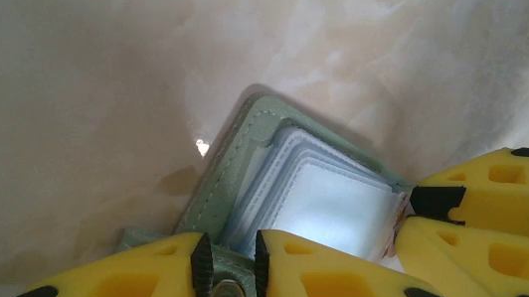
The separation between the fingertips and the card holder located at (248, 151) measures 2.3 centimetres.
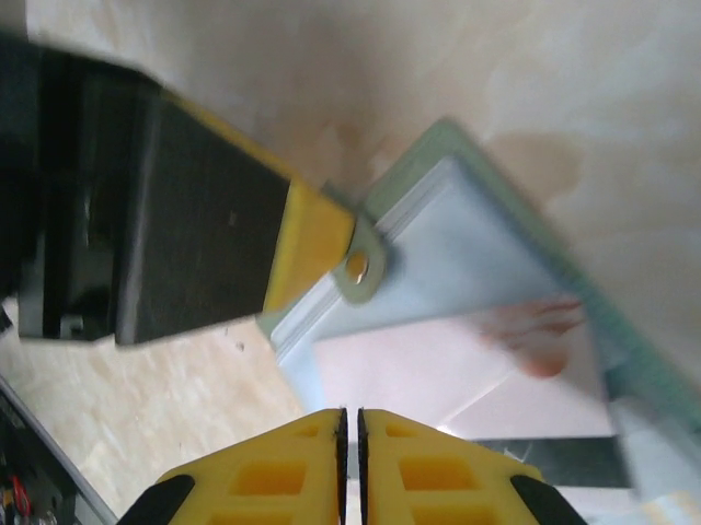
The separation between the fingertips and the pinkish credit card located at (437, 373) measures 5.2 centimetres.
